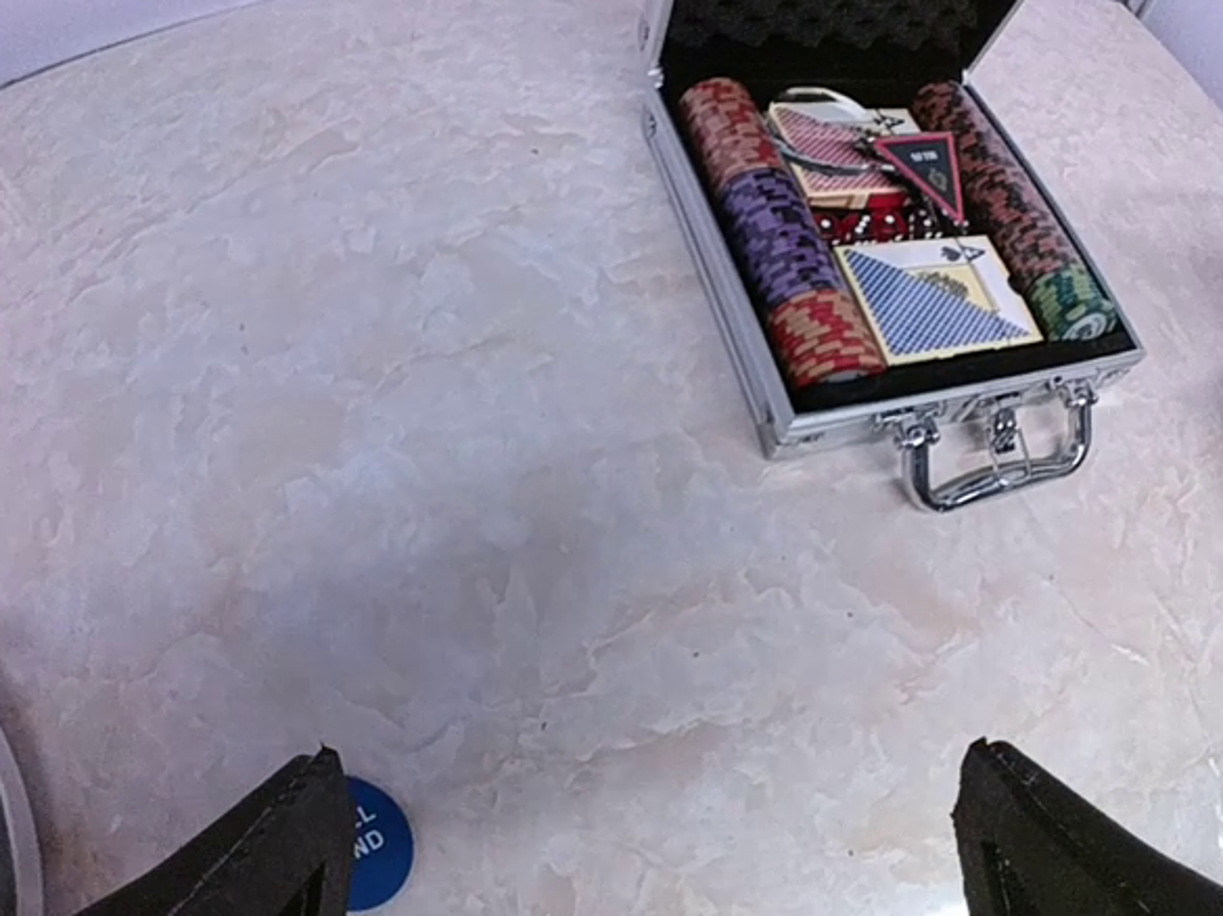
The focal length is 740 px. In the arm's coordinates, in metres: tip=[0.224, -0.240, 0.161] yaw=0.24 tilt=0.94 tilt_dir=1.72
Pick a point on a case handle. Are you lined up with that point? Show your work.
Case handle: at (1004, 475)
Where the gripper would land if lowered vertically: (593, 794)
Offset right in the picture ~ 0.172 m
Offset up in the picture ~ 0.117 m
Picture right, in the arm's axes = (cos(yaw), sin(yaw)) = (cos(0.24), sin(0.24)) = (0.971, 0.238)
Picture up, in the arm's axes = (-sin(yaw), cos(yaw)) = (-0.238, 0.971)
Move = offset right * picture right + offset up * picture up = 0.172 * (0.971, 0.238) + 0.117 * (-0.238, 0.971) = (0.139, 0.155) m
New position = tip + move = (0.224, -0.240) + (0.139, 0.155) = (0.363, -0.085) m
Distance to move = sqrt(0.139**2 + 0.155**2) = 0.208 m
Lined up (within 0.02 m)? 0.208 >= 0.02, so no
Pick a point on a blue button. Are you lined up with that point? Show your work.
Blue button: at (381, 845)
Where the gripper would land if lowered vertically: (593, 794)
Offset right in the picture ~ -0.072 m
Offset up in the picture ~ -0.022 m
Picture right, in the arm's axes = (cos(yaw), sin(yaw)) = (cos(0.24), sin(0.24)) = (0.971, 0.238)
Picture up, in the arm's axes = (-sin(yaw), cos(yaw)) = (-0.238, 0.971)
Move = offset right * picture right + offset up * picture up = -0.072 * (0.971, 0.238) + (-0.022) * (-0.238, 0.971) = (-0.065, -0.038) m
New position = tip + move = (0.224, -0.240) + (-0.065, -0.038) = (0.159, -0.278) m
Distance to move = sqrt((-0.065)**2 + (-0.038)**2) = 0.075 m
Lined up (within 0.02 m)? 0.075 >= 0.02, so no
